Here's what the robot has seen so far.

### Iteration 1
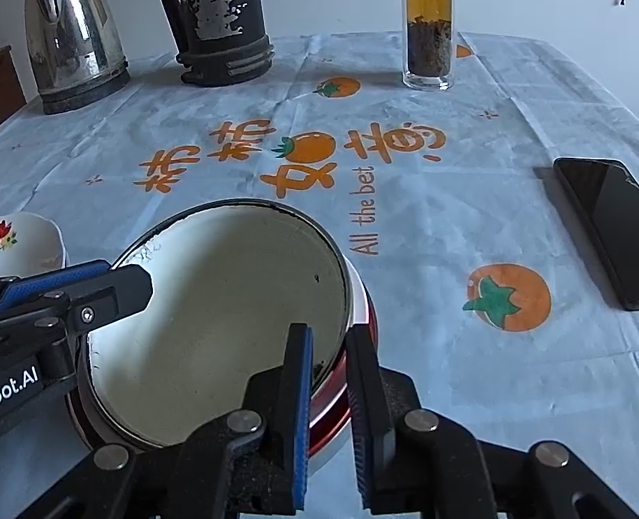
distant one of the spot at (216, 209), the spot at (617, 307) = spot at (617, 307)
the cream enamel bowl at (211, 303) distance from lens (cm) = 19
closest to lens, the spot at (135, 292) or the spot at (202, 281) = spot at (135, 292)
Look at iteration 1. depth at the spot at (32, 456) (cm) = 18

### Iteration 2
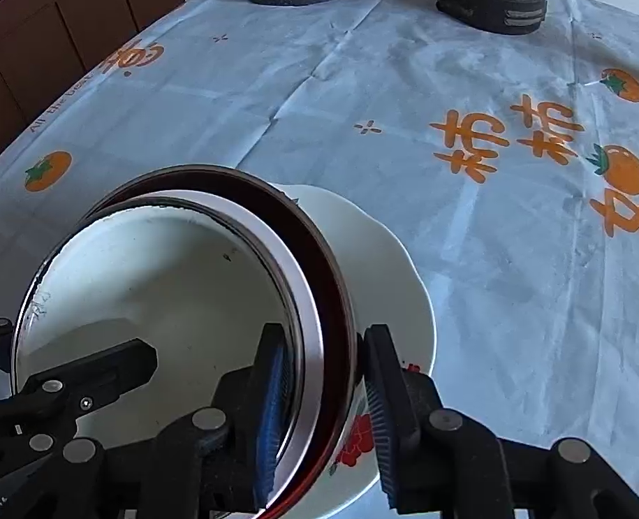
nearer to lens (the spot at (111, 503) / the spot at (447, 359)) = spot at (111, 503)
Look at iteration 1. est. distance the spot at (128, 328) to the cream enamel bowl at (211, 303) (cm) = 4
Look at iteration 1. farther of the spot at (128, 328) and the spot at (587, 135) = spot at (587, 135)
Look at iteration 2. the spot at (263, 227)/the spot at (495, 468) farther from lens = spot at (263, 227)
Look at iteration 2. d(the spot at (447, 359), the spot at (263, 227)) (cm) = 14
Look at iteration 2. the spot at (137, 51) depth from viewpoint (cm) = 46
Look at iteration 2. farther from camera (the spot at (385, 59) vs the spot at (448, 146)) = spot at (385, 59)
